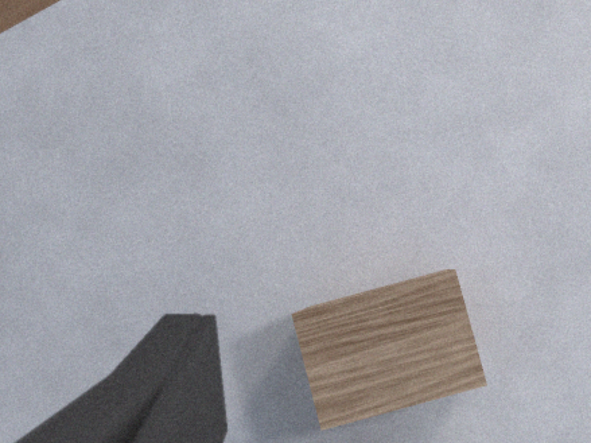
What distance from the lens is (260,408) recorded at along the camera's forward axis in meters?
0.271

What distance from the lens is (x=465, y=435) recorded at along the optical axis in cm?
25.4

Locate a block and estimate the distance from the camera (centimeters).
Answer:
(388, 349), 22.0 centimeters

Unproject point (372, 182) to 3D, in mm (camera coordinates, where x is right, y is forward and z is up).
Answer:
(34, 269, 17)

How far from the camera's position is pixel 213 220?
0.281 metres

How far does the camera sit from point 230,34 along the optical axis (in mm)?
286

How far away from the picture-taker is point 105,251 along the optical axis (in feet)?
0.946

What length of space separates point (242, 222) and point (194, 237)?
22 mm

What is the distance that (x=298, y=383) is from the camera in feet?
0.882

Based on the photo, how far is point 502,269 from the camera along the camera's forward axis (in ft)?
0.841

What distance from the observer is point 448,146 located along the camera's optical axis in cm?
26.4

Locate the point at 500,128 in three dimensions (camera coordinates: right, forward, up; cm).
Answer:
(9.0, 26.1, 4.1)
